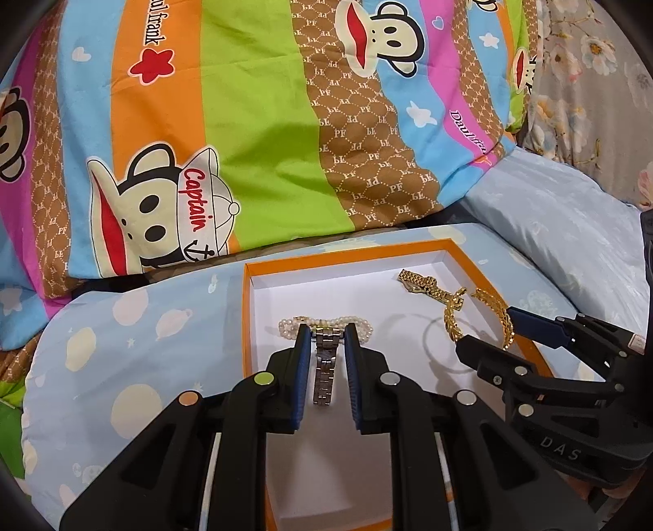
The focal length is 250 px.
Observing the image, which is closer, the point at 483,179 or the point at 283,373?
the point at 283,373

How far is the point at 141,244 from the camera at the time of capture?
239mm

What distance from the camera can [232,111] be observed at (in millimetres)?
261

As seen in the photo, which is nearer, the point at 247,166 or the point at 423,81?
the point at 247,166

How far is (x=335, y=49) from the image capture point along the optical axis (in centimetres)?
28.7

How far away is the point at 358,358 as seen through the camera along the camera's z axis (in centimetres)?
8.9

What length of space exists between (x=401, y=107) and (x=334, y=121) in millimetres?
144

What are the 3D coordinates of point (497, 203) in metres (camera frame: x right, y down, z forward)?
(0.253, -0.091, 0.300)

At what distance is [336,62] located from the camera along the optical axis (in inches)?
11.72

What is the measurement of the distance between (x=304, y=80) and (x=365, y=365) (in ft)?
1.180

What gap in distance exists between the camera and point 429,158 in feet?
1.108

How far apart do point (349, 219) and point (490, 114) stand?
0.505 m

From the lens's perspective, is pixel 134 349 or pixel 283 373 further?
pixel 134 349

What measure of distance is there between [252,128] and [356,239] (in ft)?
0.629

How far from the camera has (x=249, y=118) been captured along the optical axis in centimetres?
26.9

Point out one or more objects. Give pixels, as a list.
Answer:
- silver link watch band (325, 368)

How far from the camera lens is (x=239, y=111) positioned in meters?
0.263

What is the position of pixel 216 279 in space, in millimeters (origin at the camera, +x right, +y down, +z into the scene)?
(-105, 13, 226)
